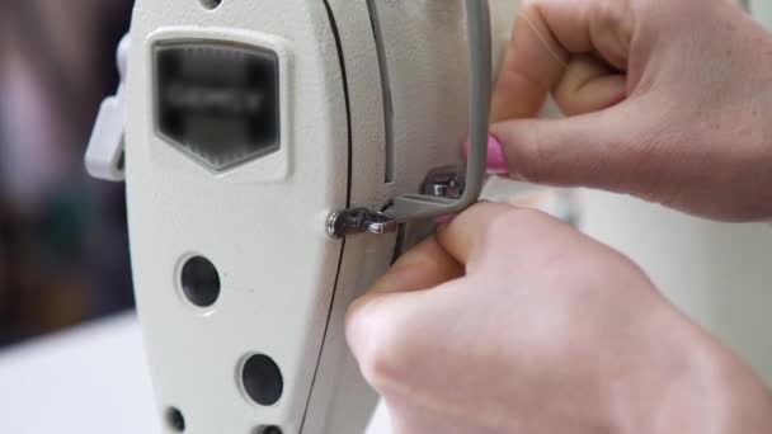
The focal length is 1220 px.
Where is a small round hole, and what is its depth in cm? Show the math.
Position in the image: (201, 282)
Endpoints: (194, 256), (206, 306)
Size in pixels = sqrt((206 - 194)**2 + (306 - 256)**2) = 51 px
True size ~ 1.6 cm
Depth = focal length * true size / size in pixels = 1220 * 1.6 / 51 = 38.3 cm
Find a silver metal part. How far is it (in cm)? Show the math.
Position in the image: (361, 222)
Endpoints: (328, 223), (396, 222)
Size in pixels = sqrt((396 - 328)**2 + (223 - 222)**2) = 68 px
True size ~ 2.0 cm
Depth = focal length * true size / size in pixels = 1220 * 2.0 / 68 = 35.9 cm
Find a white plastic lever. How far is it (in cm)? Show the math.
Position in the image: (109, 131)
Endpoints: (103, 179), (126, 36)
Size in pixels = sqrt((126 - 103)**2 + (179 - 36)**2) = 145 px
True size ~ 5.3 cm
Depth = focal length * true size / size in pixels = 1220 * 5.3 / 145 = 44.6 cm
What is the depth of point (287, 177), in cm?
36.2
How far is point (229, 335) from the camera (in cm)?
38.7
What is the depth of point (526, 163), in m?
0.399
